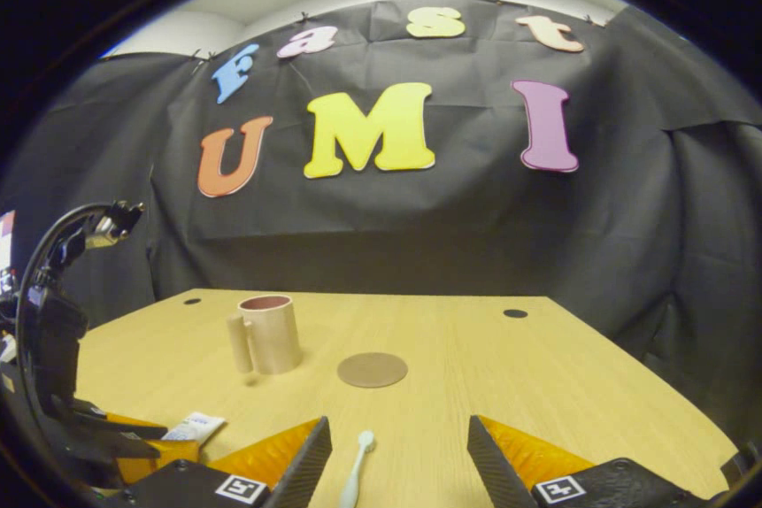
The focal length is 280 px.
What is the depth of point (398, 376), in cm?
32.8
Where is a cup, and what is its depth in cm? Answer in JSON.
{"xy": [261, 326], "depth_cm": 30.5}
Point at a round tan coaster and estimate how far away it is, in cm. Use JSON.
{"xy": [375, 368], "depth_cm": 34.6}
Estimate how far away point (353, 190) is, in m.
0.661
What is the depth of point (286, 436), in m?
0.111
